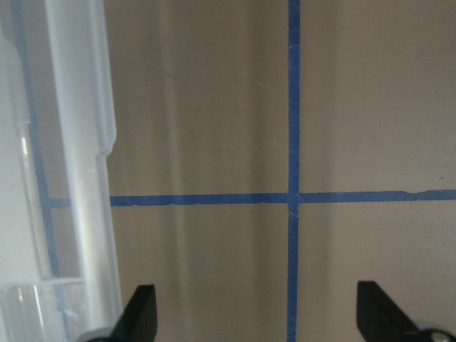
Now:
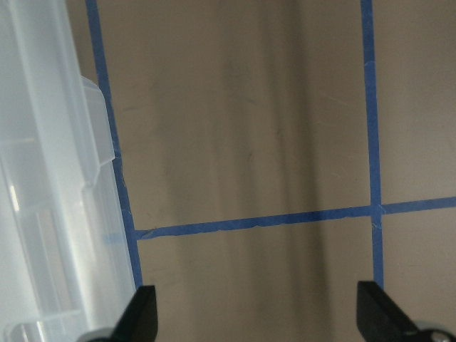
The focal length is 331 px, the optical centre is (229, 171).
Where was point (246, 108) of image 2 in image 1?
[165, 82]
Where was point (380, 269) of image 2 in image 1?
[294, 258]
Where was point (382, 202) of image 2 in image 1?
[300, 191]
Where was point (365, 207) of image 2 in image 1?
[282, 194]
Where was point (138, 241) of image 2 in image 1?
[52, 209]
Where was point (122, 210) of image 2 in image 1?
[37, 176]
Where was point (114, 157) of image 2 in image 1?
[30, 122]
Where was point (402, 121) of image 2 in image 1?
[324, 109]
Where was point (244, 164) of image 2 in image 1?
[162, 140]
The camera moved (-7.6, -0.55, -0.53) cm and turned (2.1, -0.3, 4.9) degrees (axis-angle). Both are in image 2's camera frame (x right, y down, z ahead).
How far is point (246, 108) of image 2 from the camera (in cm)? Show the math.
Same point in image 1: (165, 82)
Lens distortion: small
Corrected for the turn = (165, 82) rotated by (-2.1, 0.3, -4.9) degrees = (161, 101)
Shift in x = 161 − 246 = -85 px
Pixels from centre = 161 − 229 = -68 px
Depth = (focal length × move right − pixels from centre × move ahead) ÷ shift = (331 × (-7.6) − (-68) × (-0.53)) ÷ (-85) = (-2515.6 − 36.04) ÷ (-85) = -2551.64 ÷ (-85) = 30.0 cm
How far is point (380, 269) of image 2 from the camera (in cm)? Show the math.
Same point in image 1: (294, 258)
Lens distortion: small
Corrected for the turn = (294, 258) rotated by (-2.1, 0.3, -4.9) degrees = (304, 265)
Shift in x = 304 − 380 = -76 px
Pixels from centre = 304 − 229 = 75 px
Depth = (focal length × move right − pixels from centre × move ahead) ÷ shift = (331 × (-7.6) − 75 × (-0.53)) ÷ (-76) = (-2515.6 − (-39.75)) ÷ (-76) = -2475.85 ÷ (-76) = 32.6 cm
